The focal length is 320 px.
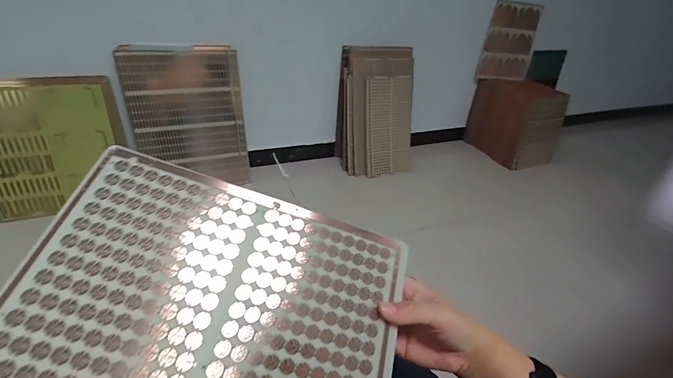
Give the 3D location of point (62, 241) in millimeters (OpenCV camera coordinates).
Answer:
(-214, 41, 253)

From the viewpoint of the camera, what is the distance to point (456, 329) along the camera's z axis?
0.29 metres

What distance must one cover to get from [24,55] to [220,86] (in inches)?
36.11

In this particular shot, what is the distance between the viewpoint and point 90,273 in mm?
249

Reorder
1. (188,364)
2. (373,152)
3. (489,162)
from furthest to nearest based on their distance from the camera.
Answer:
1. (489,162)
2. (373,152)
3. (188,364)

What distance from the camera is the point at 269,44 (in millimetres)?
2434

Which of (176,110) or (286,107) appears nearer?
(176,110)

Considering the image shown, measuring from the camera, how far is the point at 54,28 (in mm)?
1549

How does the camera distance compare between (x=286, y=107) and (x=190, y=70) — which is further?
(x=286, y=107)

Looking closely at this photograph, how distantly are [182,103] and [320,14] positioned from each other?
128.3 cm

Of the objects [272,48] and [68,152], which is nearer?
[68,152]

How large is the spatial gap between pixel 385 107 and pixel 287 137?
1.47m

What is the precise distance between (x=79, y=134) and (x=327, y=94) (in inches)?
68.16

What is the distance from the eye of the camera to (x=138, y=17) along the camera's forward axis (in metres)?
1.82

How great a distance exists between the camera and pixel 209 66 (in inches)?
51.90

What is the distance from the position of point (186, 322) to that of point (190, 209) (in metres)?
0.10

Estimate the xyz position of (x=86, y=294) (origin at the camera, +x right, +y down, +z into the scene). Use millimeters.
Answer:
(-188, 79, 243)

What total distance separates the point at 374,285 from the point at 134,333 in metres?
0.20

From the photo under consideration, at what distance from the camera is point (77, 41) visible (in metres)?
1.64

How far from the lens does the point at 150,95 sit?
1275mm

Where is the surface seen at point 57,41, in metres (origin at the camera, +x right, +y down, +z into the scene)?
(-1.351, -0.714, 1.568)

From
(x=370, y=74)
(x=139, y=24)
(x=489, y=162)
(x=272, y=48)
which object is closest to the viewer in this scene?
(x=370, y=74)

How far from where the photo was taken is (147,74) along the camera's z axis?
125.3 centimetres
